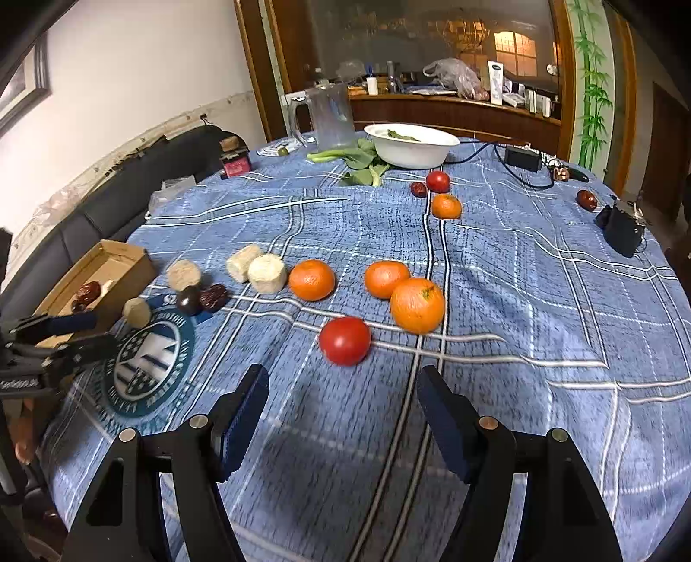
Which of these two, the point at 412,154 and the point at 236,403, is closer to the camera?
the point at 236,403

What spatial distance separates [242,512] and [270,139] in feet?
5.472

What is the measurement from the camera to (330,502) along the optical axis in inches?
4.16

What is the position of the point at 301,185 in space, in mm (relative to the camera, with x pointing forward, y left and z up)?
(373, 60, 170)

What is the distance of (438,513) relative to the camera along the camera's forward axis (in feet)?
0.302

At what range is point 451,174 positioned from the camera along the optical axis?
34.4 centimetres

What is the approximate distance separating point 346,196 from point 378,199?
1.57 inches

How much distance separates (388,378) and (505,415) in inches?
2.96

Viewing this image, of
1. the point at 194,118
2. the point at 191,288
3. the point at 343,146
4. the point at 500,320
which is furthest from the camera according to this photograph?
the point at 194,118

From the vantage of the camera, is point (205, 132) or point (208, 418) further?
point (205, 132)

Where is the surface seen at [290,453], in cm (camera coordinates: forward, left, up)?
(12.8, 2.8, -8.6)

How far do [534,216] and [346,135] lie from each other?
1.164 ft

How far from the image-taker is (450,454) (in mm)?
69

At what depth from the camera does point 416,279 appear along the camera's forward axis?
0.544 ft

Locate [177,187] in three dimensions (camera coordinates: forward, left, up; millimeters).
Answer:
(739, 570, 387)

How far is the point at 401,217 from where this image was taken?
22.4cm

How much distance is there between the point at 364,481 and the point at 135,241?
495 millimetres

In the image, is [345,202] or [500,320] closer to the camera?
[500,320]

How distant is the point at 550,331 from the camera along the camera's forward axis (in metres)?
0.136

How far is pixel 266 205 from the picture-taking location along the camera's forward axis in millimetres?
307

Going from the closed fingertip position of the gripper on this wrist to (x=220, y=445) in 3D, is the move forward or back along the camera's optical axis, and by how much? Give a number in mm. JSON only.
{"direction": "back", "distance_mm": 66}

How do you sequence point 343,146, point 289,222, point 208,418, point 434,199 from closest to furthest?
point 208,418, point 434,199, point 289,222, point 343,146

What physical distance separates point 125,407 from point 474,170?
533 mm

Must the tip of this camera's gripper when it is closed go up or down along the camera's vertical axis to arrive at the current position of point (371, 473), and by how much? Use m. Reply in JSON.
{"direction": "down", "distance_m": 0.054}

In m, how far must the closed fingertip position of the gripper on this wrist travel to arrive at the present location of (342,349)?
0.021

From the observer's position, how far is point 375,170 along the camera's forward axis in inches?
14.64

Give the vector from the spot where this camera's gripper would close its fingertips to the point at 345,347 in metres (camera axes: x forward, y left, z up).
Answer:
(0.020, -0.001, 0.009)
